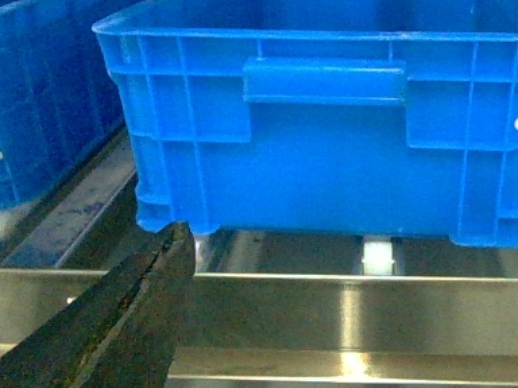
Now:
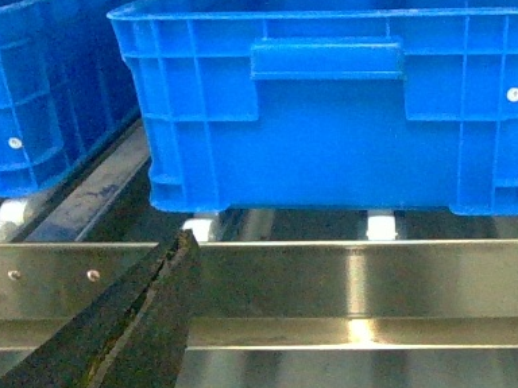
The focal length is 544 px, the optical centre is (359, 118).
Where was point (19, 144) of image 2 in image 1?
[0, 156]
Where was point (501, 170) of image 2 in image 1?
[505, 201]
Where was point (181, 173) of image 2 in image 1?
[169, 193]
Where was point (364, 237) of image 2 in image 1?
[360, 267]
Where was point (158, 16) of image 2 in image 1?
[146, 32]
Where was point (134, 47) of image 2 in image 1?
[120, 62]
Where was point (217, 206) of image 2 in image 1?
[207, 228]
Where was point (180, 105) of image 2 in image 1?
[168, 124]
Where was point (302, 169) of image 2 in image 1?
[297, 192]
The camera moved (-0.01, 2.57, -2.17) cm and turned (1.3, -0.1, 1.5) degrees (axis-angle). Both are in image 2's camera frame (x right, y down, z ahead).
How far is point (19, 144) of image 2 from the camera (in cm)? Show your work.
Match in image 1: (0, 156)
Lens distortion: small
Without the rotation = (0, 156) rotated by (-1.3, 0.1, -1.5) degrees = (2, 178)
Parallax in y = 178 - 144 = 34 px
Pixels from centre = 178 - 118 = 60 px
Depth = (focal length * move down - pixels from centre * move ahead) / parallax = (544 * 2.57 - 60 * (-2.17)) / 34 = (1398.08 - (-130.2)) / 34 = 1528.28 / 34 = 44.9 cm
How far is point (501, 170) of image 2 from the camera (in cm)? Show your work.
Match in image 1: (505, 201)
Lens distortion: small
Without the rotation = (505, 201) rotated by (-1.3, 0.1, -1.5) degrees = (509, 210)
Parallax in y = 210 - 170 = 40 px
Pixels from centre = 210 - 118 = 92 px
Depth = (focal length * move down - pixels from centre * move ahead) / parallax = (544 * 2.57 - 92 * (-2.17)) / 40 = (1398.08 - (-199.64)) / 40 = 1597.72 / 40 = 39.9 cm
